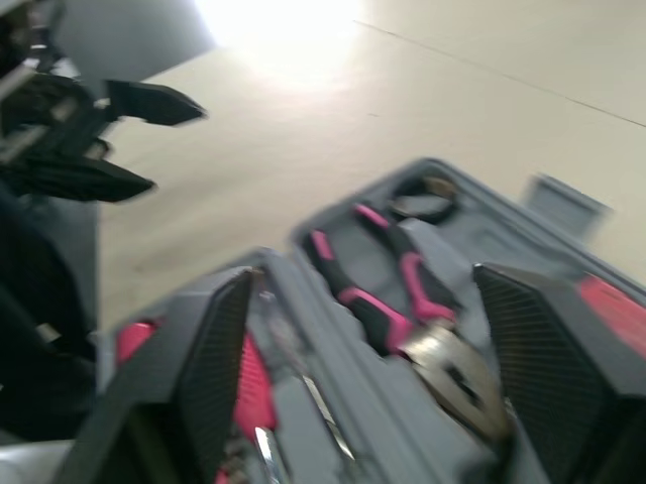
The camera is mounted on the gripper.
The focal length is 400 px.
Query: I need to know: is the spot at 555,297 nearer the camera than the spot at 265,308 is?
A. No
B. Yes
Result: B
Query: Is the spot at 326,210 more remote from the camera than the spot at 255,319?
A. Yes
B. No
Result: A
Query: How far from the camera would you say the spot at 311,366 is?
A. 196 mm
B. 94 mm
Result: A
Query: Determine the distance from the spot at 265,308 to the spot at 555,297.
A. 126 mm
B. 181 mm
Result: B
